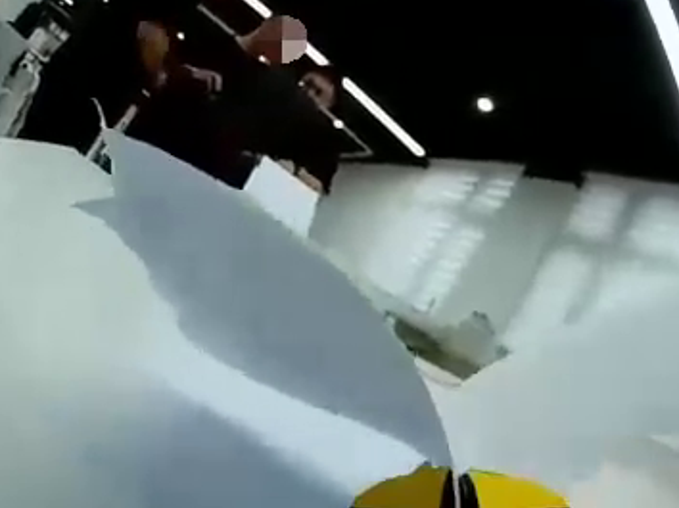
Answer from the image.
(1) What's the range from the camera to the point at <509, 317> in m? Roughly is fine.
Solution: 2.9 m.
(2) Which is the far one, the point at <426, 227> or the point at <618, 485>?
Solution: The point at <426, 227>.
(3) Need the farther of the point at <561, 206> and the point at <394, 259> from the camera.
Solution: The point at <394, 259>.
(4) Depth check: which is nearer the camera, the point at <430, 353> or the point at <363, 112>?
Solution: The point at <430, 353>.
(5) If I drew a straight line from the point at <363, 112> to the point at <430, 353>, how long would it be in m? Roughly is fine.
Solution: 3.4 m.
